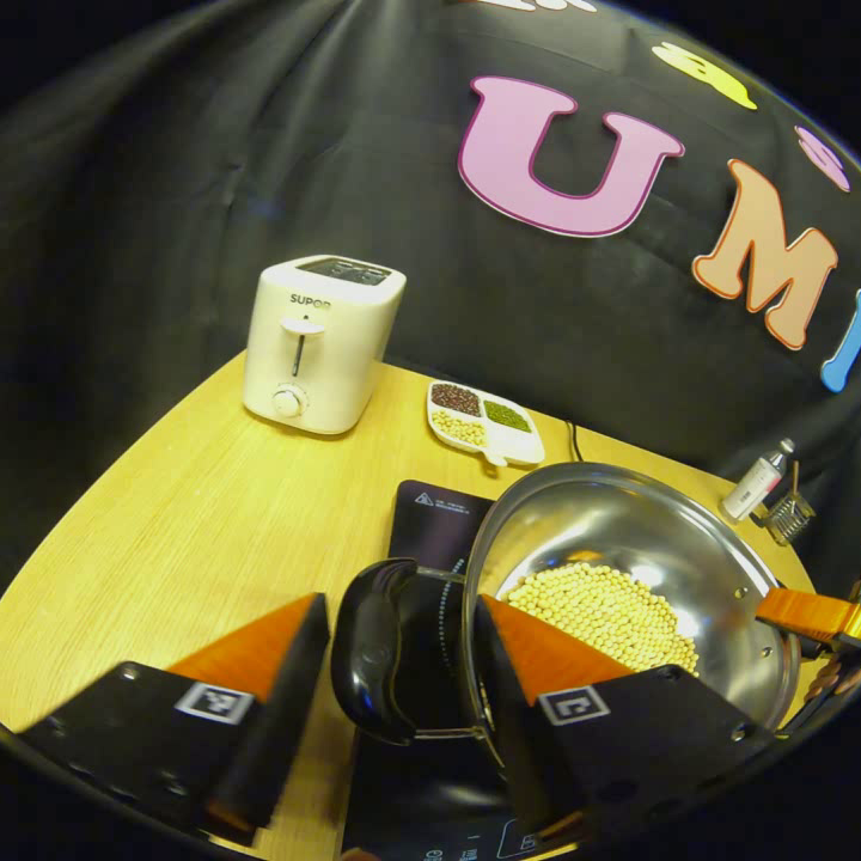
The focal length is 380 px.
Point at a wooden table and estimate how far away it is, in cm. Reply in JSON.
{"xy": [199, 526], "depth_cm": 22.0}
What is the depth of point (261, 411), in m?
0.332
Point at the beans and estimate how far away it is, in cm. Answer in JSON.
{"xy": [602, 612], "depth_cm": 19.4}
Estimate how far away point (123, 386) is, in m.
0.460
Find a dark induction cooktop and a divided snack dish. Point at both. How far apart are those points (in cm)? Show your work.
Dark induction cooktop: at (439, 524), depth ≈ 24.3 cm
Divided snack dish: at (486, 422), depth ≈ 47.1 cm
Offset in the image plane ≈ 11.8 cm
Depth offset = 47.1 - 24.3 = 22.8 cm
Total distance = sqrt(offset in the image plane^2 + depth offset^2) = sqrt(11.8^2 + 22.8^2) = 25.7 cm
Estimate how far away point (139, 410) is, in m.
0.513
